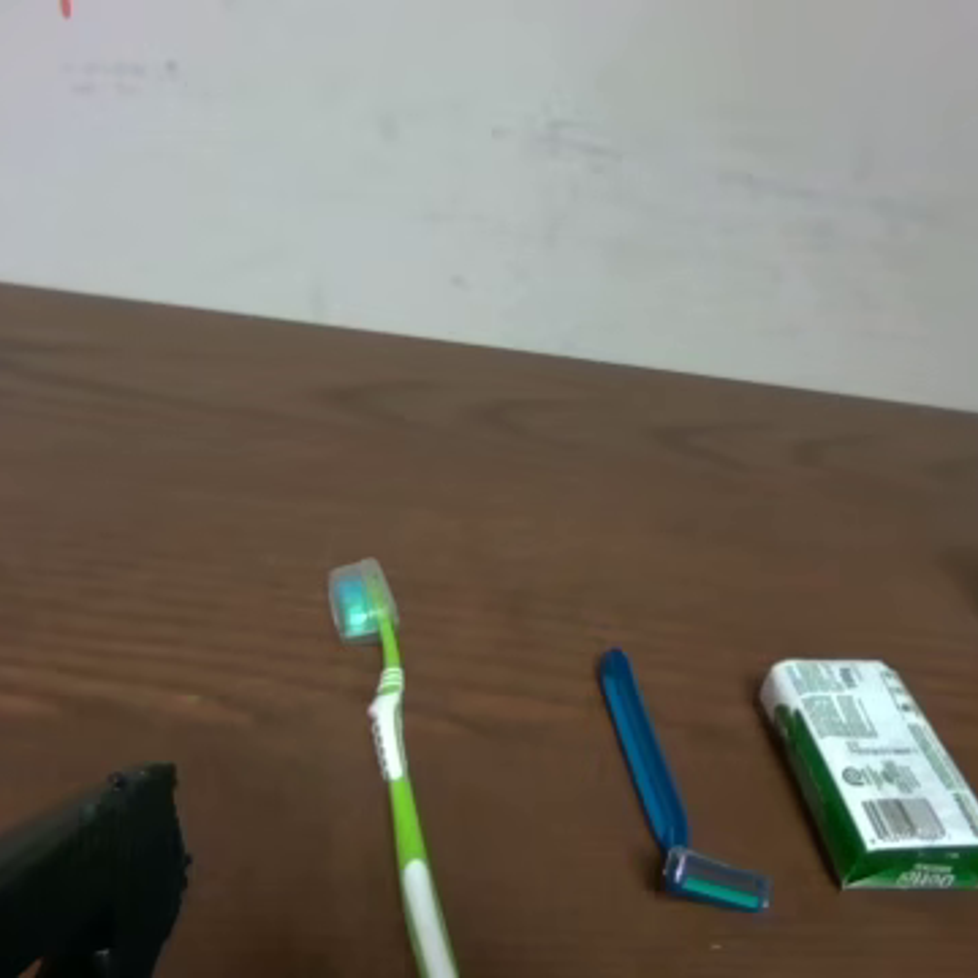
**Need the green packet's length.**
My estimate is 0.088 m.

**Camera-to-green packet range?**
I'd estimate 0.289 m.

**In three-dimensional space, how far apart are the green packet seen at (900, 819) and the green toothbrush seen at (365, 609)?**
Looks like 0.207 m.

